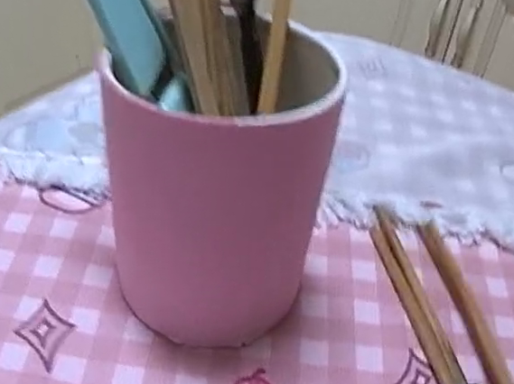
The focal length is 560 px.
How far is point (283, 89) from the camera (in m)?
0.206
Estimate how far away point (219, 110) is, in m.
0.194
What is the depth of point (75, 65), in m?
1.327
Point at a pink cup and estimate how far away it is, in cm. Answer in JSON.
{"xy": [215, 202], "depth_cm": 16.8}
